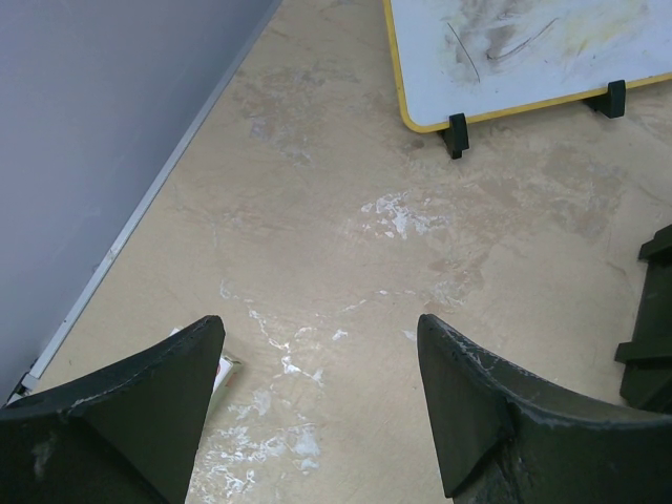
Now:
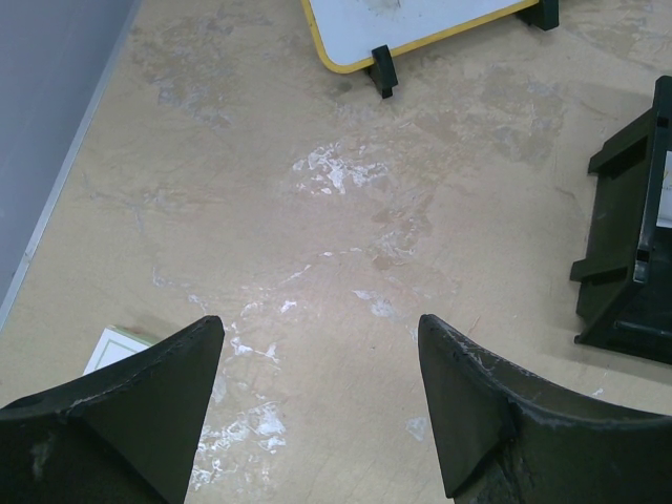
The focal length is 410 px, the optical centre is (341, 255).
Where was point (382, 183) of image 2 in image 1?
[442, 234]
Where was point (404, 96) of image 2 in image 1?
[471, 159]
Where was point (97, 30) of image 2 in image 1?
[207, 69]
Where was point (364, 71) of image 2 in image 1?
[438, 133]
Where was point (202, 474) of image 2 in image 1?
[235, 482]
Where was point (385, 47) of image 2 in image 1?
[462, 115]
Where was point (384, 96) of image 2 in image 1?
[454, 157]
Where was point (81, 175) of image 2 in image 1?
[172, 189]
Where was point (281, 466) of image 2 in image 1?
[311, 489]
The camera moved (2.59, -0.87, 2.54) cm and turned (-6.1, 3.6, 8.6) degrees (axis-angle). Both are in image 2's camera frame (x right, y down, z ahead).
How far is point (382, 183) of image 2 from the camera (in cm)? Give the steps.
In image 1: (442, 234)
Lens distortion: small
With the camera's turn undone = (442, 234) rotated by (6.1, -3.6, -8.6) degrees = (409, 178)
Parallax in x = 409 - 382 = 27 px
Pixels from centre = 409 - 341 = 68 px
Depth = (focal length × move right - pixels from centre × move ahead) / parallax = (410 × 2.59 - 68 × 2.54) / 27 = (1061.9 - 172.72) / 27 = 889.18 / 27 = 32.9 cm
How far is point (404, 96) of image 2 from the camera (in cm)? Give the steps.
In image 1: (471, 159)
Lens distortion: small
With the camera's turn undone = (471, 159) rotated by (6.1, -3.6, -8.6) degrees = (428, 97)
Parallax in x = 428 - 404 = 24 px
Pixels from centre = 428 - 341 = 87 px
Depth = (focal length × move right - pixels from centre × move ahead) / parallax = (410 × 2.59 - 87 × 2.54) / 24 = (1061.9 - 220.98) / 24 = 840.92 / 24 = 35.0 cm
